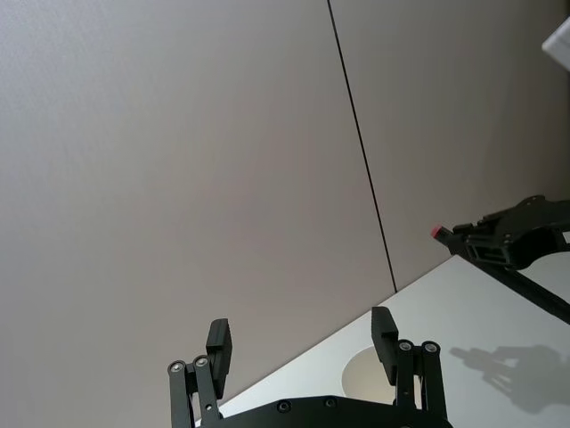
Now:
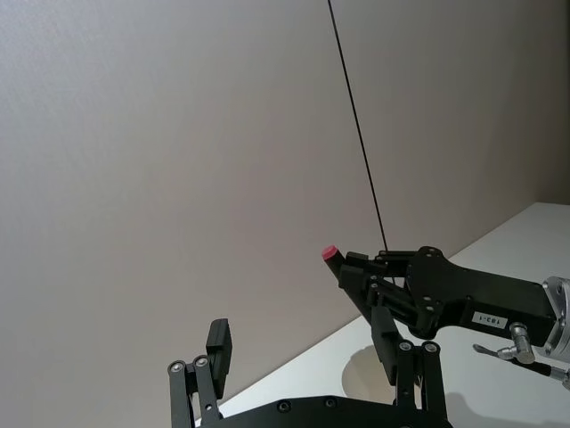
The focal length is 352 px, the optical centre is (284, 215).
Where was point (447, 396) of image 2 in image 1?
[447, 395]
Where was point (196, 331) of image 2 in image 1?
[196, 331]
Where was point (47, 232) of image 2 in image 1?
[48, 233]
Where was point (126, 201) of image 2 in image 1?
[126, 202]
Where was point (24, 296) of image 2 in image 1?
[25, 297]
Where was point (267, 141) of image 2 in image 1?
[267, 141]
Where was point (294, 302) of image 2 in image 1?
[294, 302]
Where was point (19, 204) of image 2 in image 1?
[20, 205]
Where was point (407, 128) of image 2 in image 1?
[407, 128]
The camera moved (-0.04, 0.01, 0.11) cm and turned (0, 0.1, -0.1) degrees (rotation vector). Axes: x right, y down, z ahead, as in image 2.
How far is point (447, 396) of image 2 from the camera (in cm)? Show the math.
Match in image 1: (447, 395)
Lens distortion: small
Without the rotation = (447, 395) rotated by (0, -0.1, 0.1) degrees = (446, 395)
Shift in x = 446 - 447 = -1 px, too small to triangulate
Estimated depth ≈ 40.8 cm
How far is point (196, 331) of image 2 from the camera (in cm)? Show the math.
Match in image 1: (196, 331)
Lens distortion: small
Without the rotation = (196, 331) rotated by (0, -0.1, 0.1) degrees = (195, 331)
Shift in x = 195 - 196 = -1 px, too small to triangulate
Estimated depth ≈ 49.3 cm
